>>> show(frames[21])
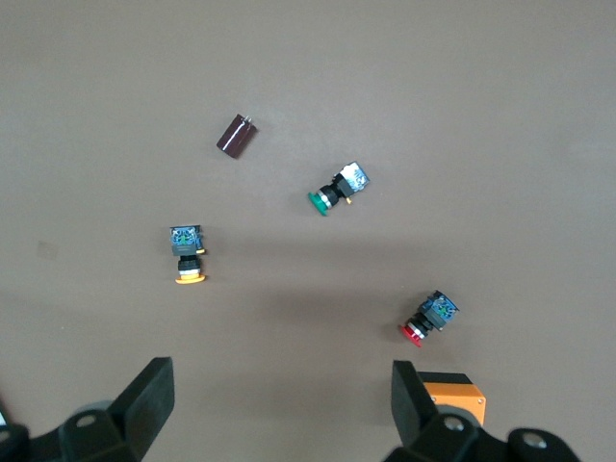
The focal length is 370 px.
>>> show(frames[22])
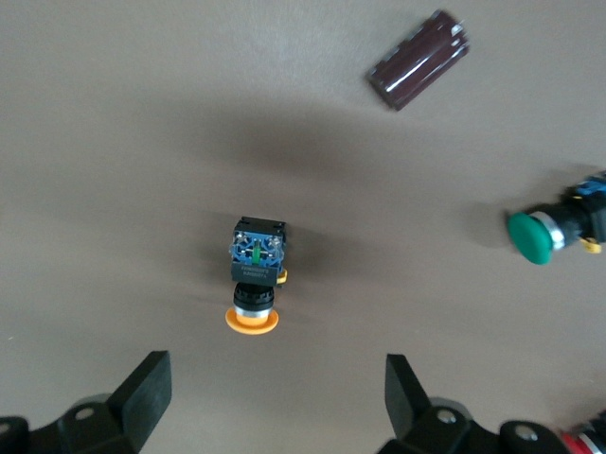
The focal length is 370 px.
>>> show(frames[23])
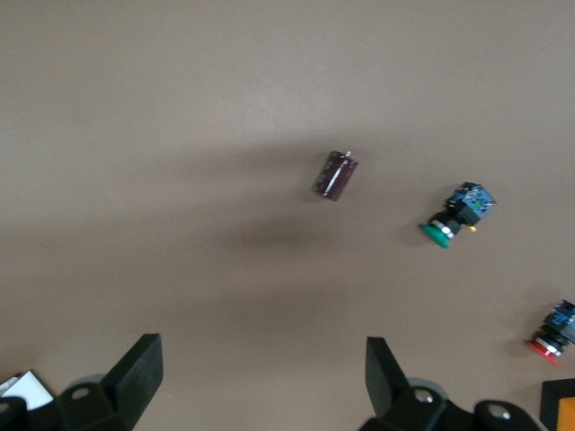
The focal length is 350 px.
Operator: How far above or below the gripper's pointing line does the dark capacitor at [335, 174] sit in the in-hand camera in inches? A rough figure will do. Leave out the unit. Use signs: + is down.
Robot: -3
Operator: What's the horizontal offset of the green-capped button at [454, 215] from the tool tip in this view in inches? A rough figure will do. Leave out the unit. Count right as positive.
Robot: 8
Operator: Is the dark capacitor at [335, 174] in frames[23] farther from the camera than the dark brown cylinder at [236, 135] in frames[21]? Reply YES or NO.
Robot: NO
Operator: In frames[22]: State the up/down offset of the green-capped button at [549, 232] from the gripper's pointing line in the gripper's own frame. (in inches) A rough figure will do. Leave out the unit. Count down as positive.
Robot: -2
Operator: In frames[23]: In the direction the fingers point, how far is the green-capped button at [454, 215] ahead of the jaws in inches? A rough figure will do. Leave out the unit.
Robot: 10
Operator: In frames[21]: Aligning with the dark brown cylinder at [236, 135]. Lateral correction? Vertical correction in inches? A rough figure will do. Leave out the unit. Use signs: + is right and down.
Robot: (-3, -6)
